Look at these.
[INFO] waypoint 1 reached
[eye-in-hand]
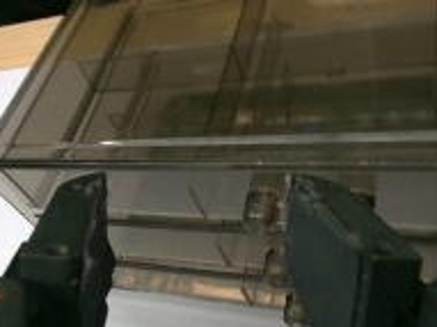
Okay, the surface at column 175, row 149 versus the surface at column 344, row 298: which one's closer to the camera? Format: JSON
{"answer": "surface at column 344, row 298"}

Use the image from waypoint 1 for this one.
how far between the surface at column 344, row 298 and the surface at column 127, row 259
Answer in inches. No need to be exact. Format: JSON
{"answer_in": 6}

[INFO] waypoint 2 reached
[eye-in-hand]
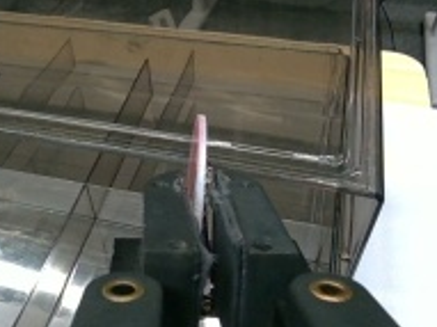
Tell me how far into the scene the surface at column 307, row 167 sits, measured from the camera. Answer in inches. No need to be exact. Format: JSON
{"answer_in": 5}

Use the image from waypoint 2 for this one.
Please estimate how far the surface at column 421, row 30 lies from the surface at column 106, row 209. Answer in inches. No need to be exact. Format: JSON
{"answer_in": 66}

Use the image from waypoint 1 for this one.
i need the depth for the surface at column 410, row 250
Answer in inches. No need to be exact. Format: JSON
{"answer_in": 3}

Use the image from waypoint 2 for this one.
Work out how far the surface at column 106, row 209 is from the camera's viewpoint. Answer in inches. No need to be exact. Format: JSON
{"answer_in": 6}

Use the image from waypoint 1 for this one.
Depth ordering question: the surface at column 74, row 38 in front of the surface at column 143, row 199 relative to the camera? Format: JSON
{"answer": false}

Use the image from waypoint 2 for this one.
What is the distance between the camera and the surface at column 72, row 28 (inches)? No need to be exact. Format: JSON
{"answer_in": 10}

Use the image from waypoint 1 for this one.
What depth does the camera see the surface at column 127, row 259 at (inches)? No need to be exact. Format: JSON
{"answer_in": 8}

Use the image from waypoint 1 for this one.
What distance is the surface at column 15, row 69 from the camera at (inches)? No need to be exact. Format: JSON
{"answer_in": 16}

